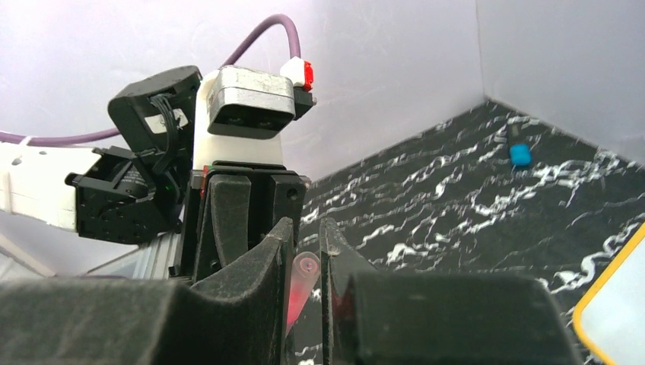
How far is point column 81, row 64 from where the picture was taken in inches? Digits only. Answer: 20
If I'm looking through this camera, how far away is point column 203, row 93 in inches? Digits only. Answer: 7
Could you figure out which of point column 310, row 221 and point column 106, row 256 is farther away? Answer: point column 106, row 256
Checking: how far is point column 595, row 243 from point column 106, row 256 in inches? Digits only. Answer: 34
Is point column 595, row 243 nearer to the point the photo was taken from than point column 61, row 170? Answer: no
